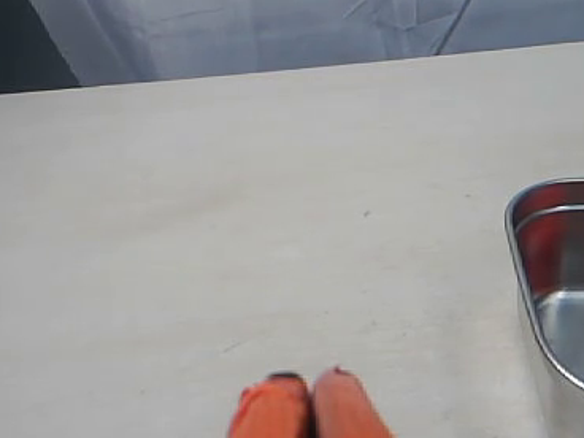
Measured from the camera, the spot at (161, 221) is 49.8cm away.
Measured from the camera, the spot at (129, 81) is 81.3cm away.
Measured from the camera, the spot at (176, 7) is 74.5cm away.
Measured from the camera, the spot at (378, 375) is 37.1cm away.
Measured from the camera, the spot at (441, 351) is 38.2cm away.
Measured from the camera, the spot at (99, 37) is 79.1cm away.
